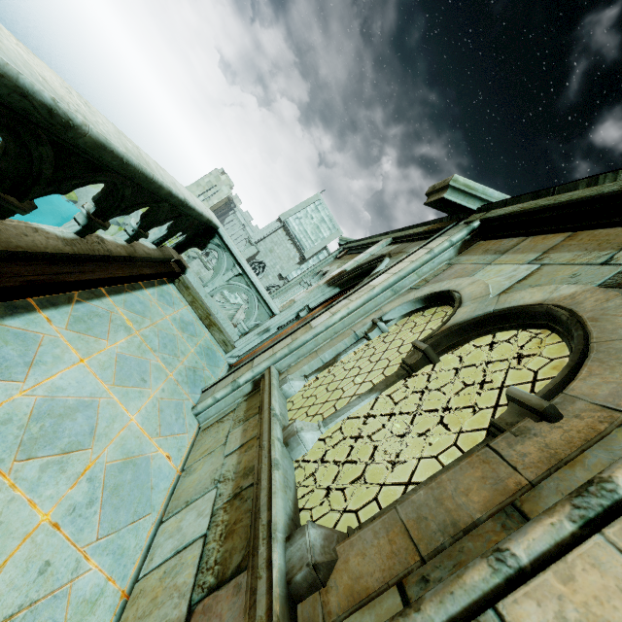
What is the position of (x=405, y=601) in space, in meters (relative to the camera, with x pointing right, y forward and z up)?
(0.29, 0.95, -0.89)

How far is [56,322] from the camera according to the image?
245 centimetres

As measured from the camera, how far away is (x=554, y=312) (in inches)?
66.9

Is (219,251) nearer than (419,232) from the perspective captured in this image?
No

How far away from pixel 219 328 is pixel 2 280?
154 inches

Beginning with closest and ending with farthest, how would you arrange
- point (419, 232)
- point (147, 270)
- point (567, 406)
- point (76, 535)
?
point (567, 406) → point (76, 535) → point (147, 270) → point (419, 232)

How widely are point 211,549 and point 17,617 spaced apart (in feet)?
2.51

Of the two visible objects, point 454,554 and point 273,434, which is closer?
point 454,554

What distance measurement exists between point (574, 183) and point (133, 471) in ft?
13.8

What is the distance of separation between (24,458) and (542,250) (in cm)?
366

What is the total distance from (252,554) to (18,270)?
231 cm

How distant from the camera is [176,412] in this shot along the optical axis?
321 centimetres

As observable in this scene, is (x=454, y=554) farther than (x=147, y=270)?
No

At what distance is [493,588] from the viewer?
72cm

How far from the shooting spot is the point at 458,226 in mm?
3971

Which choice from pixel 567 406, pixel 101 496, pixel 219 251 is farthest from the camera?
pixel 219 251

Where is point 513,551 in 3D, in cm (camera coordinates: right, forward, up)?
(49, 75, -58)

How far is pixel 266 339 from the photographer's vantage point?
5770 millimetres

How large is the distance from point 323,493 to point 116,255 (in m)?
6.23

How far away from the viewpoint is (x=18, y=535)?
1.43 m

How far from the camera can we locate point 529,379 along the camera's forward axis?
10344 millimetres

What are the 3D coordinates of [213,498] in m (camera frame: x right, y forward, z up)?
(-0.64, 2.05, -1.23)

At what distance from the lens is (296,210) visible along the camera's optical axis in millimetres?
34406
